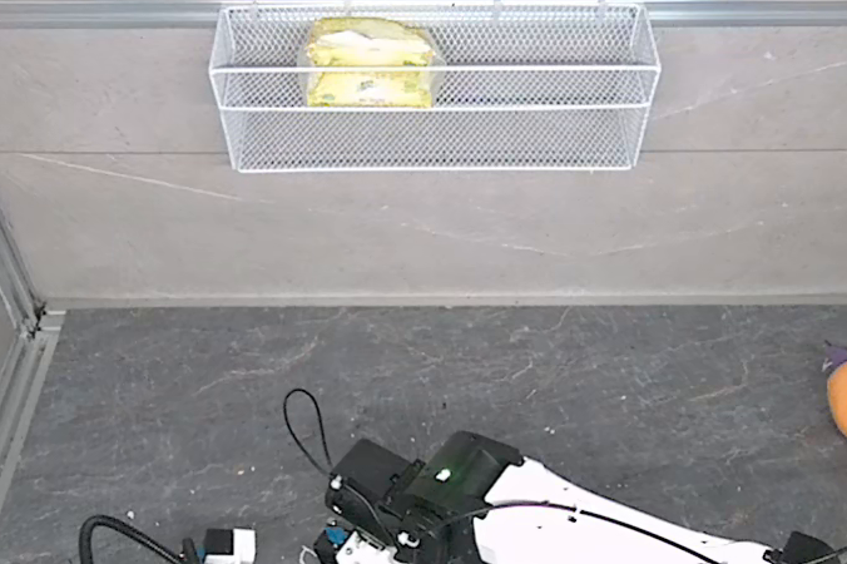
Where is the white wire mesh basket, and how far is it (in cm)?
(295, 88), 90.7 cm
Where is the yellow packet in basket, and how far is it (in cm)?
(333, 41), 88.1 cm
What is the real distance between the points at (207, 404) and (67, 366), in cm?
20.0
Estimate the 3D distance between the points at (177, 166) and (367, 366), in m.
0.34
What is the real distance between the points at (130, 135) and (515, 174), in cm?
45.8
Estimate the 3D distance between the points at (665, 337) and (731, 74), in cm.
34.3
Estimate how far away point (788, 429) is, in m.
1.10
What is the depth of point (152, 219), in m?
1.17
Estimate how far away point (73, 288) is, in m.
1.25
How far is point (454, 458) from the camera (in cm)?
62.9
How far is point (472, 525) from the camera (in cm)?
59.7
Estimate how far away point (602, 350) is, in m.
1.19
